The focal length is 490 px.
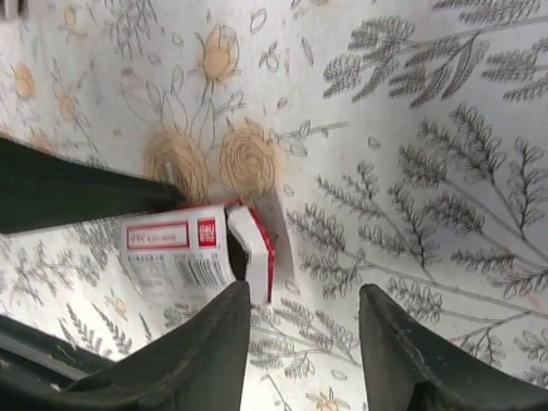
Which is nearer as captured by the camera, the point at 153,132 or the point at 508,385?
the point at 508,385

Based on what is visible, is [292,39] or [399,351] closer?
[399,351]

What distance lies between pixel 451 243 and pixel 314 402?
0.09 meters

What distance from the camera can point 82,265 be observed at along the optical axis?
0.904 feet

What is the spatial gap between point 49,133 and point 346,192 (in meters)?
0.18

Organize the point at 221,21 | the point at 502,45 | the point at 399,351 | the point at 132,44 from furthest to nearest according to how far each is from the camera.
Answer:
the point at 132,44, the point at 221,21, the point at 502,45, the point at 399,351

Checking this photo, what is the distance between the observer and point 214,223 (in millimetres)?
171

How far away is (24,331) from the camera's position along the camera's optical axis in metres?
0.35

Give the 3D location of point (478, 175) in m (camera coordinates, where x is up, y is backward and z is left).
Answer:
(0.008, -0.131, -0.056)

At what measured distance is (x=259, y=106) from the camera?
173mm

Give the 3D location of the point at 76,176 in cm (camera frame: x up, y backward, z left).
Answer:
(1.0, -17.9, 6.9)

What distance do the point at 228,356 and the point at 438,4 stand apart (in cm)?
10.2

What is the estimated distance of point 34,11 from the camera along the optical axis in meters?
0.24

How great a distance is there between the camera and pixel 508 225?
0.421ft

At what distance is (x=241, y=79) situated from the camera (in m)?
0.17

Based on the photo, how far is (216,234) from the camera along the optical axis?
170 mm

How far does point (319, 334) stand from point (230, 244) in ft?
0.16

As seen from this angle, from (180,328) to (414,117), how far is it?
86 millimetres

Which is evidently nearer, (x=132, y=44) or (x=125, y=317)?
(x=132, y=44)

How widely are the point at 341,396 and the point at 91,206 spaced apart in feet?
0.40

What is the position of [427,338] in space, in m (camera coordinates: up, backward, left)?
(-0.027, -0.095, -0.031)

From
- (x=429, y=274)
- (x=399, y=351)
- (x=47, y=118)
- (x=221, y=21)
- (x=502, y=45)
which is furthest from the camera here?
(x=47, y=118)

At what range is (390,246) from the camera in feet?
0.50
